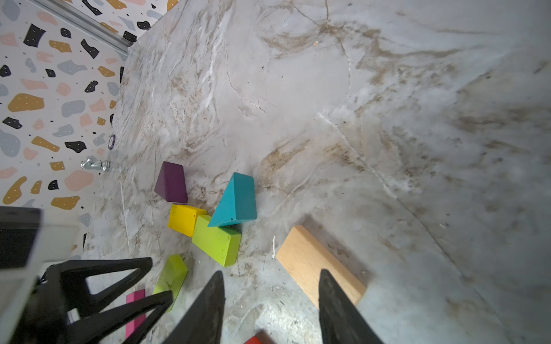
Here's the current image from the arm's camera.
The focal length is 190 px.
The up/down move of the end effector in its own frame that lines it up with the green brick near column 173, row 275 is 11.8cm down.
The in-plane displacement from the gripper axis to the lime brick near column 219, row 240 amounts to 5.4cm left and 5.7cm down.
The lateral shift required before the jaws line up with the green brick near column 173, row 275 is 11.8cm left.
